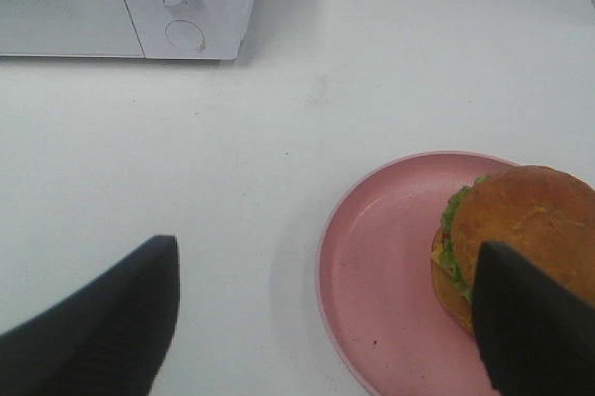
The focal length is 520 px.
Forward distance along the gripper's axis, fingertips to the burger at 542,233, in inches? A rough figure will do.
The burger at 542,233: 6in.

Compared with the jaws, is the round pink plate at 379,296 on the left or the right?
My answer: right.

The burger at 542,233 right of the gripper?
yes

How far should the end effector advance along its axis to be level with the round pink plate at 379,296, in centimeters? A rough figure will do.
The round pink plate at 379,296 is 20cm ahead.

